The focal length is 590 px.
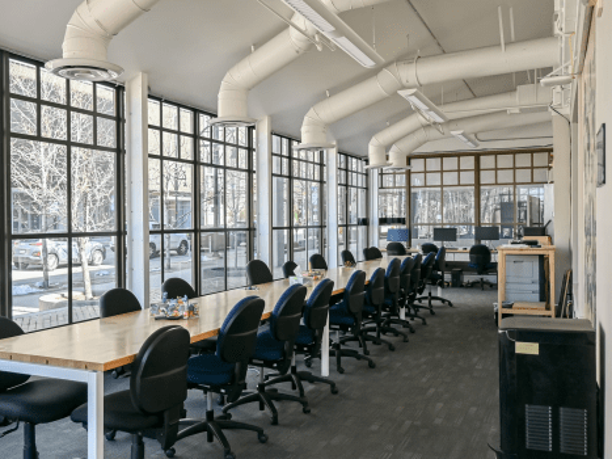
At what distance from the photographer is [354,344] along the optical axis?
724cm

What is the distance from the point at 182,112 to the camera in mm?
7268

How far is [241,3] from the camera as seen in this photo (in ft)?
18.9

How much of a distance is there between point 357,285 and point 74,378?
322 cm

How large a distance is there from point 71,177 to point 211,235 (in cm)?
258

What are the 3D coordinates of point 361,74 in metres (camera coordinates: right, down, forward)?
(0.79, -2.25, 8.67)

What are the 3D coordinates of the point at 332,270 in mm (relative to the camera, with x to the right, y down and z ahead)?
(338, 545, 7871)

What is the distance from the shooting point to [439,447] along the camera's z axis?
389cm

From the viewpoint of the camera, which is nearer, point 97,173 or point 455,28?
point 97,173

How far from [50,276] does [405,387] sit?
338 centimetres

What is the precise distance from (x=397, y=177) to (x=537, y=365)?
1180 cm

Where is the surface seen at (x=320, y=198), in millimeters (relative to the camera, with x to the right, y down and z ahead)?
(269, -598, 11541)

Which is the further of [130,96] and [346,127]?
[346,127]

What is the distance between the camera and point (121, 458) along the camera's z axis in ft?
11.7

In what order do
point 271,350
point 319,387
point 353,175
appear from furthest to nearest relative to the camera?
point 353,175 > point 319,387 > point 271,350

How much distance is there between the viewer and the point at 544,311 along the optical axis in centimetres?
804

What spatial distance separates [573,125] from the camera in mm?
7094

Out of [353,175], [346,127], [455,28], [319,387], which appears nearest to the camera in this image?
[319,387]

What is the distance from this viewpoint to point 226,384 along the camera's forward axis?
3641 mm

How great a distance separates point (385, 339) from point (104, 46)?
4.94 m

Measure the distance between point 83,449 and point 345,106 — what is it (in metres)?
5.76

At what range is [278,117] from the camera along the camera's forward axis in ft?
29.7

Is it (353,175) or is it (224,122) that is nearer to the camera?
(224,122)
